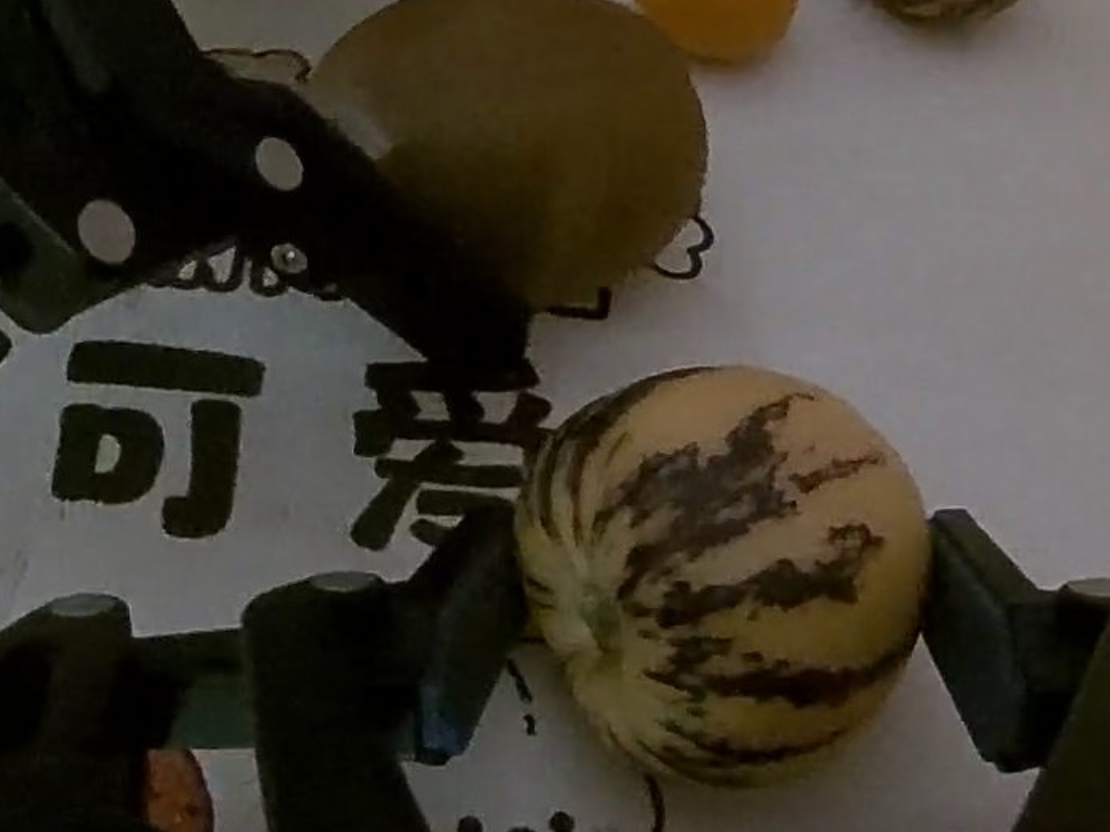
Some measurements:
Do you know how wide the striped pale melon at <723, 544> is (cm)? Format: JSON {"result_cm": 4.3}
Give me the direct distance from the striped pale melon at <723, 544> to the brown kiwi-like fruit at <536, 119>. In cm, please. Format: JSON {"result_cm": 7.4}
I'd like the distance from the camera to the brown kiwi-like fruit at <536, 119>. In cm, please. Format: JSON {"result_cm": 16.7}
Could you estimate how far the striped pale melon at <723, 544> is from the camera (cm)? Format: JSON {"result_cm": 11.7}
